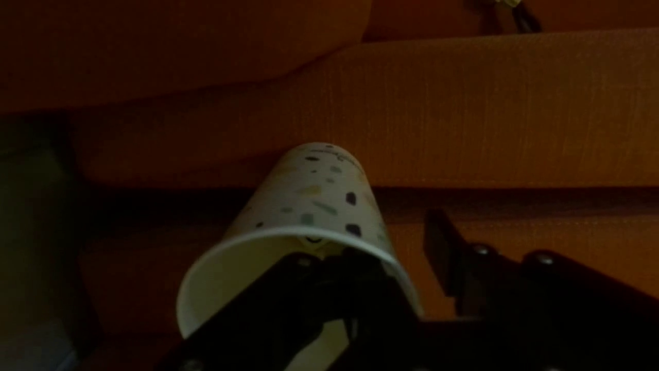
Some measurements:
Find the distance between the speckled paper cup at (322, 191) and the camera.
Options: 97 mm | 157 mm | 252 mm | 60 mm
157 mm
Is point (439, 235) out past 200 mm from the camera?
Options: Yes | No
No
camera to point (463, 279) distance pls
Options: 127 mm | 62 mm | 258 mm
127 mm
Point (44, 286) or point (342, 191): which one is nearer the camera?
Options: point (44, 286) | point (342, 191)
point (342, 191)
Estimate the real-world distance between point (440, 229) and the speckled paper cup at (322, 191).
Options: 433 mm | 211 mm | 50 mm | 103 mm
50 mm
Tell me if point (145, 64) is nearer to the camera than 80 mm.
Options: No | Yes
No
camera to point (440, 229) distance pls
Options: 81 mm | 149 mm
149 mm
